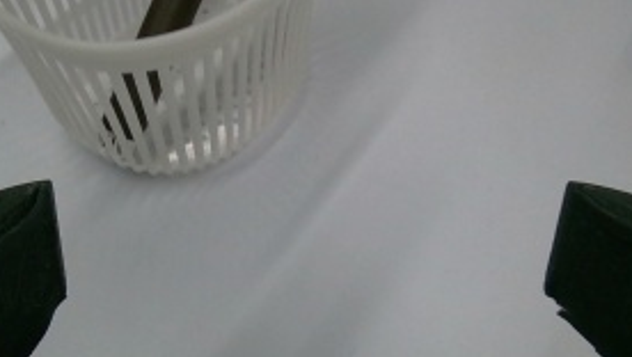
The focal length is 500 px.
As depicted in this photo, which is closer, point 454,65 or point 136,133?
point 136,133

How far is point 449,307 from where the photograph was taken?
0.21m

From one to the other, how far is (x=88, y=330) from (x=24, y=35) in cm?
11.0

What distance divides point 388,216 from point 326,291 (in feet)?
0.15

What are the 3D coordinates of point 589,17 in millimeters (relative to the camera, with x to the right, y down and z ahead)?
(160, -95, 311)

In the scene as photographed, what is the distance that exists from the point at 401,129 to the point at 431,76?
0.132 ft

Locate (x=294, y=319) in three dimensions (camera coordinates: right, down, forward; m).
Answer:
(-0.009, 0.057, 0.198)

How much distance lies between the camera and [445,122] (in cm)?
25.7

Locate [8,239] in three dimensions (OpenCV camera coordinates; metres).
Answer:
(-0.046, 0.009, 0.070)

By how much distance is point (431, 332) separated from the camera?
204 mm

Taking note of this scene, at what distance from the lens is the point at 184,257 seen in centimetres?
20.3

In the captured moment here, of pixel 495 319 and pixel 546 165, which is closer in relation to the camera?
pixel 495 319

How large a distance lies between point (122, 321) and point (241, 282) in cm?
4.9

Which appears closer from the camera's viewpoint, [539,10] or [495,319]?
[495,319]

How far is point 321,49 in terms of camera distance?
26.9 centimetres

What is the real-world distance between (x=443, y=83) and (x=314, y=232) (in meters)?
0.11

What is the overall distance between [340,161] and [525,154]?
9.3 centimetres

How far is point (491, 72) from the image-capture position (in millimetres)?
279

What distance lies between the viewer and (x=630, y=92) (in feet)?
0.94

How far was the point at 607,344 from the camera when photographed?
0.08 meters

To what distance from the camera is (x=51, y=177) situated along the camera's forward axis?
0.696ft

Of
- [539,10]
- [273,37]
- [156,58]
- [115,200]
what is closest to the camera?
[156,58]

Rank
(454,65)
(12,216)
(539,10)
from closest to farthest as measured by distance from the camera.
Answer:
(12,216)
(454,65)
(539,10)
